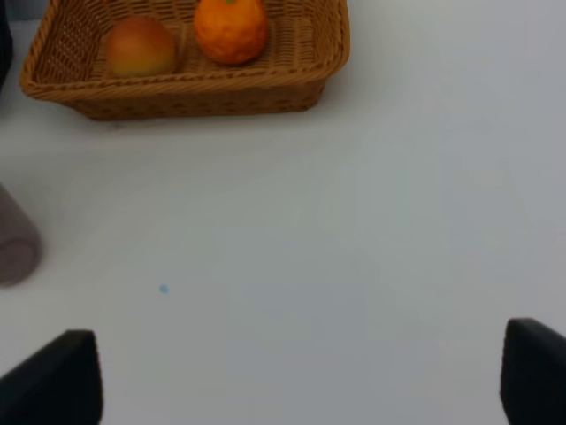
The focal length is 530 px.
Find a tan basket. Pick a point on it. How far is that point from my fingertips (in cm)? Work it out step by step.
Where the fingertips would meet: at (301, 352), depth ≈ 12.0 cm
Tan basket: at (65, 70), depth ≈ 52.8 cm
Ahead = object depth - fingertip depth = 52.8 - 12.0 = 40.8 cm
Right of the fingertips ≈ -21.6 cm
Down from the fingertips ≈ -17.3 cm
Distance = √(ahead² + right² + down²) = √(40.8² + (-21.6)² + (-17.3)²) = 49.3 cm
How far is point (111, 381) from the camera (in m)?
0.381
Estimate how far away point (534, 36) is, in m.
0.548
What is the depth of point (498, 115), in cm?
49.2
